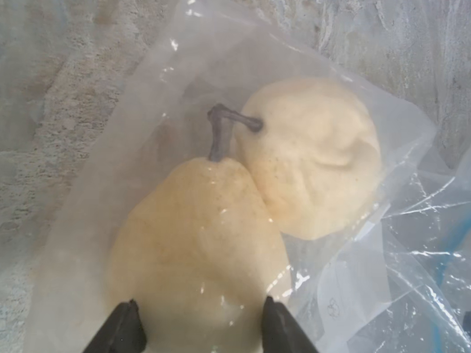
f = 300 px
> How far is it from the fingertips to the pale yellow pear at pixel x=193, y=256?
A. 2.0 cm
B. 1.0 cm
A
